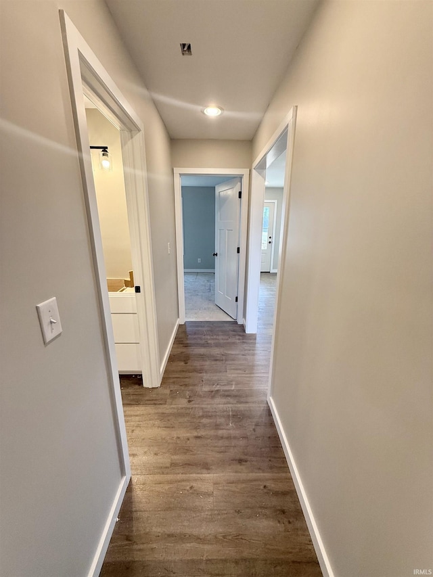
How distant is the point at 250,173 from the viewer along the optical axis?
2.65 meters

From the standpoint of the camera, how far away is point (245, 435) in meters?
1.55

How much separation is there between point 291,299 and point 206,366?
135 cm

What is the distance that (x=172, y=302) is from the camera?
2779 mm

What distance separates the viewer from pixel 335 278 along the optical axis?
2.83 ft

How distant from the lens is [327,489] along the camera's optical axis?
2.99ft

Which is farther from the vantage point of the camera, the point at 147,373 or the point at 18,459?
the point at 147,373

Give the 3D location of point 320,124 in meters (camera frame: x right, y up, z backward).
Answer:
(0.46, 0.73, -0.96)

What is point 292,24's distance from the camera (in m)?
1.09

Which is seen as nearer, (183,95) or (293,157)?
(293,157)

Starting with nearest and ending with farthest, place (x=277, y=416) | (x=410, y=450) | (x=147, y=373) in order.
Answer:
(x=410, y=450), (x=277, y=416), (x=147, y=373)

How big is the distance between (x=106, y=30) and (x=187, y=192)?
16.8 ft

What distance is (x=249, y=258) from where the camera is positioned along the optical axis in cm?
273

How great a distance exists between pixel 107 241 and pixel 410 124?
2.38 m

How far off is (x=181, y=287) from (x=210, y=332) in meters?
0.75

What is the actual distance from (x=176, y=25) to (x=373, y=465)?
2.03 m

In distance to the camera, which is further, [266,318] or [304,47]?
[266,318]

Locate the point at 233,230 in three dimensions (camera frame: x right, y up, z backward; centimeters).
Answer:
(24, 82, -308)

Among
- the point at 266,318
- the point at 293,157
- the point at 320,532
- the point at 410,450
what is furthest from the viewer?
the point at 266,318

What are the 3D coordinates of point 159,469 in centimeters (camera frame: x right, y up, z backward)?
(-35, -111, -133)

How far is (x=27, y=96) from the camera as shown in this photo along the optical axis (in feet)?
1.86

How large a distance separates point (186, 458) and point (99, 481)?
59cm

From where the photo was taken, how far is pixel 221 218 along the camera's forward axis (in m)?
3.44
